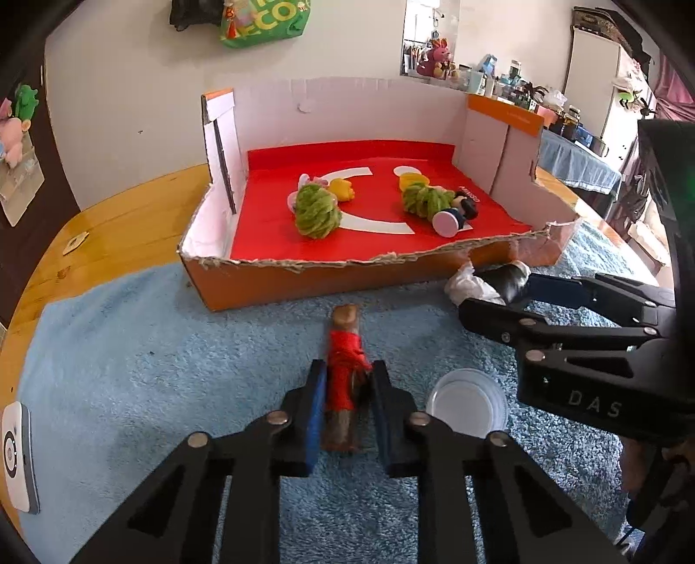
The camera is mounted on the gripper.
Question: Do you know how wide the green yarn ball seen at x=317, y=212 is?
Answer: 0.032 m

Question: How much distance lies between the box seen at x=488, y=139 and the pale blue cloth seen at x=129, y=367, point to point?
Answer: 0.384 m

Question: Is the box seen at x=488, y=139 farther from the camera than the green yarn ball seen at x=317, y=212, or is it the other way around?
Answer: The box

Question: Tell me the distance between the camera and the pale blue cloth seen at x=129, y=367.
Answer: 0.118 m

